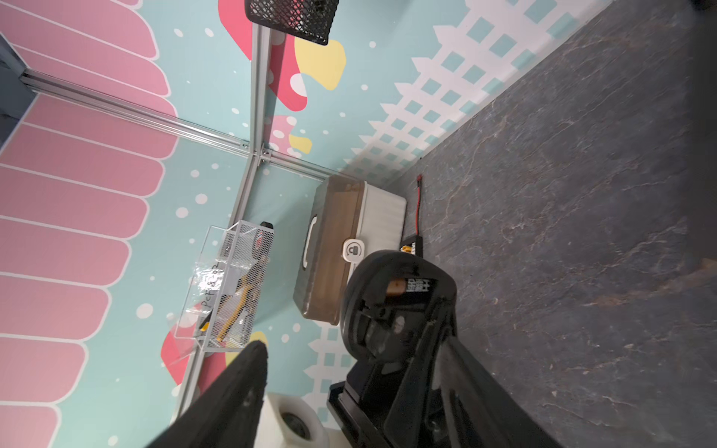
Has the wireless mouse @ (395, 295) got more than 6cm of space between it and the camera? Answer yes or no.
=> yes
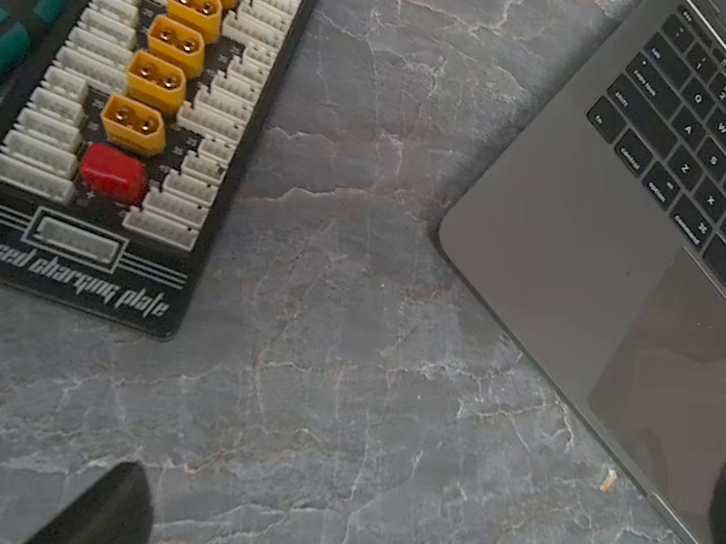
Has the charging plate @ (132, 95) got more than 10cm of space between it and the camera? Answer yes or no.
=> yes
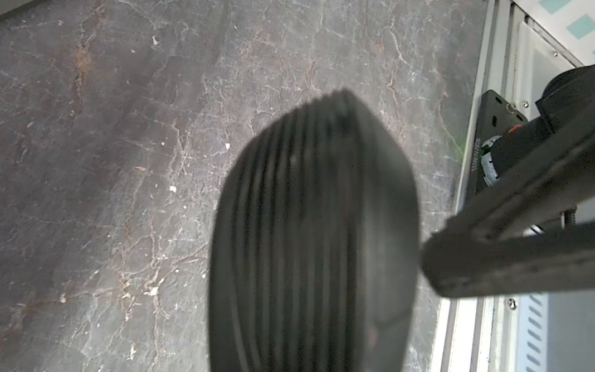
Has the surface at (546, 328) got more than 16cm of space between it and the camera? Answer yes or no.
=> yes
